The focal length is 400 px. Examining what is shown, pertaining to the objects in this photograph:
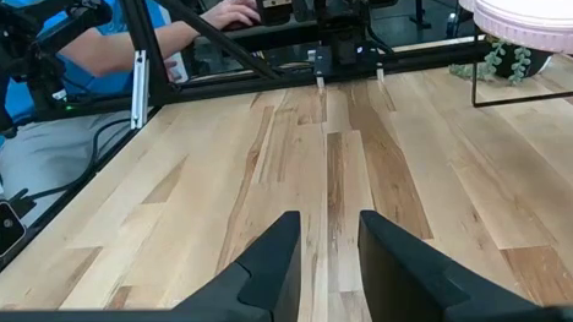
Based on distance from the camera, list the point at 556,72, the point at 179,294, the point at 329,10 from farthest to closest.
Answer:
1. the point at 556,72
2. the point at 329,10
3. the point at 179,294

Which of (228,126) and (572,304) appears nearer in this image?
(572,304)

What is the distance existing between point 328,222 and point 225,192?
135mm

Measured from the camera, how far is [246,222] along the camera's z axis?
0.391 metres

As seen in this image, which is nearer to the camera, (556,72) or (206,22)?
(556,72)

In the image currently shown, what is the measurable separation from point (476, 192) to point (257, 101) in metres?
0.433

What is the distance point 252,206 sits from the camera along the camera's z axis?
416 mm

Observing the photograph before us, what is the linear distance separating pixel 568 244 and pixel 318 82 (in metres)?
0.492

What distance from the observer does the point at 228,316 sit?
3.6 centimetres

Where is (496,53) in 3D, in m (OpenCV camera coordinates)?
(0.317, -0.163, 0.586)

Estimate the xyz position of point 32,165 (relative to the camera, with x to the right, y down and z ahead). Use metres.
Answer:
(-0.393, 0.008, 0.621)

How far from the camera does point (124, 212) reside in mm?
448

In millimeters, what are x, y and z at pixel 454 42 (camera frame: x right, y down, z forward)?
(334, -236, 773)

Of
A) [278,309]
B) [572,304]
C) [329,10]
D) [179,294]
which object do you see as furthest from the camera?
[329,10]

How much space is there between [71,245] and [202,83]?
0.472 metres

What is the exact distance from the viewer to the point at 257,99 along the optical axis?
715mm

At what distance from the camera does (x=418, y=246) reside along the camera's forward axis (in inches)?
3.22

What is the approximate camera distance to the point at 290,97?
69.9cm

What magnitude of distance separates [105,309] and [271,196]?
0.604ft

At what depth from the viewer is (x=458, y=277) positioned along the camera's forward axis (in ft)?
0.224

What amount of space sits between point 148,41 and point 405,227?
0.589 meters

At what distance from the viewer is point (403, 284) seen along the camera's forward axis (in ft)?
0.241

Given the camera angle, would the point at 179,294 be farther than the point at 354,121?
No
